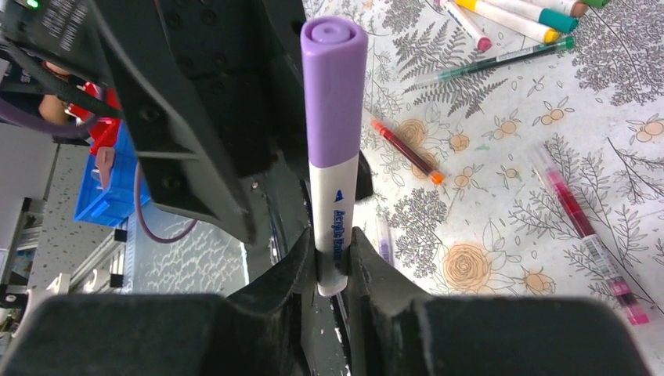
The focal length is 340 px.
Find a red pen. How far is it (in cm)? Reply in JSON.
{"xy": [547, 170], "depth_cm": 25.9}
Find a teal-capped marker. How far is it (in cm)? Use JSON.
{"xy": [561, 23], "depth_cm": 28.4}
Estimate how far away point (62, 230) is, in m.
2.013
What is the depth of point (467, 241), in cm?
29.1
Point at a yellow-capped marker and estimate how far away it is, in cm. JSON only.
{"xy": [540, 33], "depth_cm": 29.2}
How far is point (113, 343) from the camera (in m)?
0.031
